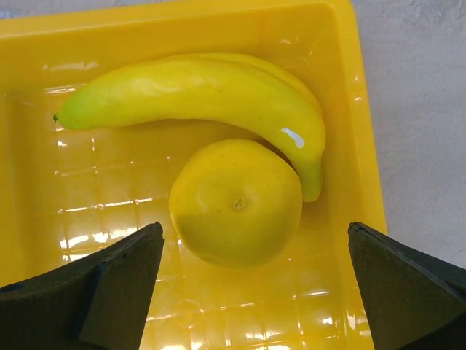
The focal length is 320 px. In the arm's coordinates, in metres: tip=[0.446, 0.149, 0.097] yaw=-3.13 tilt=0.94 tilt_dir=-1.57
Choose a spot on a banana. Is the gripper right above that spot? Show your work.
Banana: pixel (231, 89)
Where the gripper would land: (255, 234)
Offset right in the picture ~ -0.012 m
Offset up in the picture ~ 0.072 m
Picture right, in the arm's axes = (cos(yaw), sin(yaw)) = (cos(-3.13), sin(-3.13)) = (-1.000, -0.012)
Picture up, in the arm's axes = (-sin(yaw), cos(yaw)) = (0.012, -1.000)
Move = offset right * picture right + offset up * picture up = -0.012 * (-1.000, -0.012) + 0.072 * (0.012, -1.000) = (0.013, -0.072) m
New position = tip + move = (0.446, 0.149) + (0.013, -0.072) = (0.459, 0.077) m
Length of the move = sqrt(0.013**2 + (-0.072)**2) = 0.073 m
Lined up (within 0.02 m)? 0.073 >= 0.02, so no
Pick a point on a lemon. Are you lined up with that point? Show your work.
Lemon: pixel (237, 193)
Where the gripper would land: (255, 234)
Offset right in the picture ~ -0.009 m
Offset up in the picture ~ 0.019 m
Picture right, in the arm's axes = (cos(yaw), sin(yaw)) = (cos(-3.13), sin(-3.13)) = (-1.000, -0.012)
Picture up, in the arm's axes = (-sin(yaw), cos(yaw)) = (0.012, -1.000)
Move = offset right * picture right + offset up * picture up = -0.009 * (-1.000, -0.012) + 0.019 * (0.012, -1.000) = (0.009, -0.019) m
New position = tip + move = (0.446, 0.149) + (0.009, -0.019) = (0.455, 0.130) m
Length of the move = sqrt(0.009**2 + (-0.019)**2) = 0.021 m
Lined up (within 0.02 m)? 0.021 >= 0.02, so no
